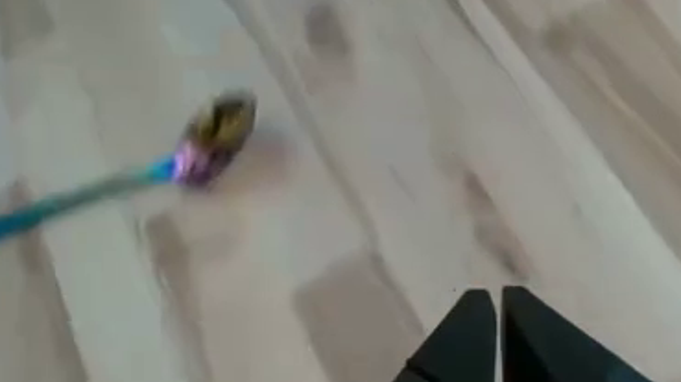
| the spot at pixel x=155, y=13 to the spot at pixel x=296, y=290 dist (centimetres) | 16.3 |
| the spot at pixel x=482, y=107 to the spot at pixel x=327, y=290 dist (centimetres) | 9.7 |
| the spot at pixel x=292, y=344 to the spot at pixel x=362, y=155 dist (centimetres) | 8.1 |
